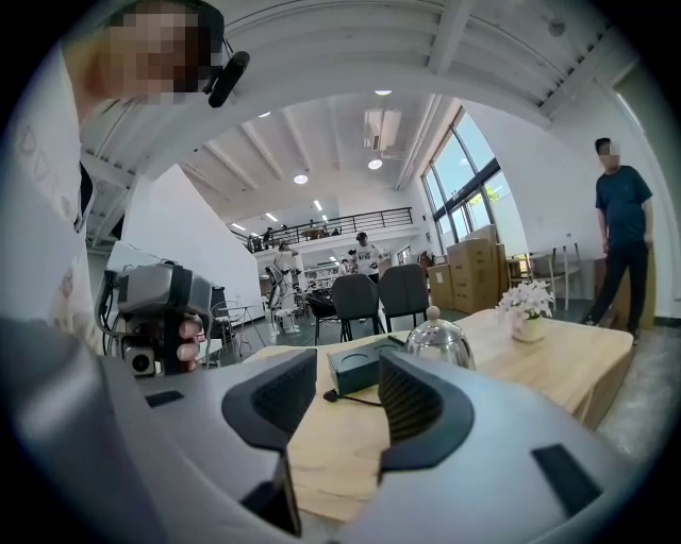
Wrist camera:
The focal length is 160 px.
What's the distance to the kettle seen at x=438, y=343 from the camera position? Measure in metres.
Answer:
Depth: 0.224 m.
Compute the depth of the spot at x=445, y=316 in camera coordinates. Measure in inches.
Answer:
Close to 87.1 in.
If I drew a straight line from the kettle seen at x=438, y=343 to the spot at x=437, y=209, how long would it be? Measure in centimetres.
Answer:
About 590.0 cm, straight-line.
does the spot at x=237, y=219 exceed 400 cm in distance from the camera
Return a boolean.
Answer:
true
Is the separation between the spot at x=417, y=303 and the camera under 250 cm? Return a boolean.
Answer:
true
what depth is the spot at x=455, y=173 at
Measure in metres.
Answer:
Close to 3.435 m.
